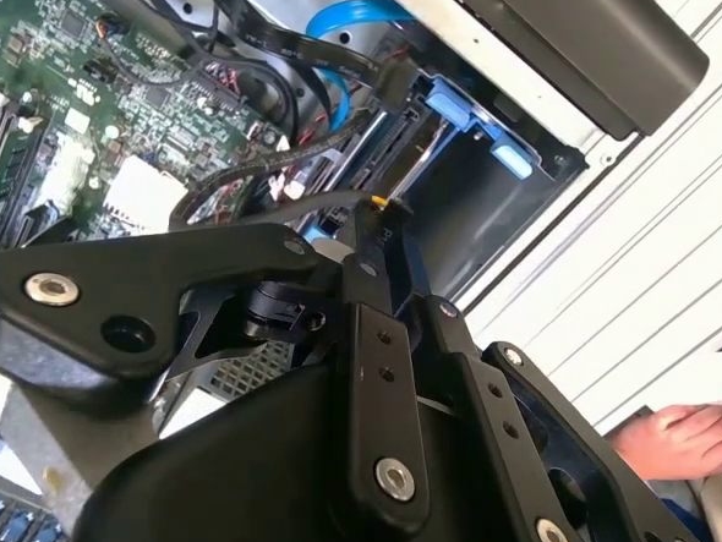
As far as I can tell, the spot at pixel column 567, row 54 is 14.7 cm from the camera.
As far as I can tell, the spot at pixel column 239, row 503 is 6.2 cm from the camera.
As far as I can tell, the spot at pixel column 78, row 136 is 31.8 cm from the camera.
As far as I can tell, the spot at pixel column 597, row 423 is 44.5 cm from the camera.
As far as I can tell, the spot at pixel column 348, row 532 is 6.4 cm from the camera.
